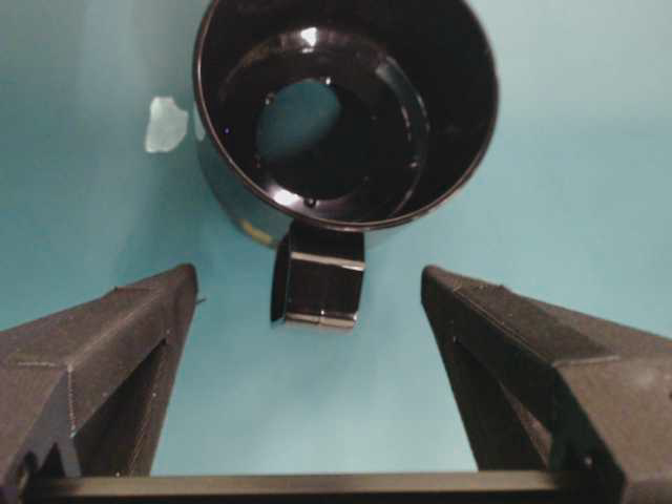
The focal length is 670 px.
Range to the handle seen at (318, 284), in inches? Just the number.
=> 5.9
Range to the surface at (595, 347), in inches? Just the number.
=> 3.5
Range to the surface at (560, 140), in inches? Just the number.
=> 9.1
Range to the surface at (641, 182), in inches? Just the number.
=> 9.2
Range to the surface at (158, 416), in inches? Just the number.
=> 5.1
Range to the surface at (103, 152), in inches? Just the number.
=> 8.0
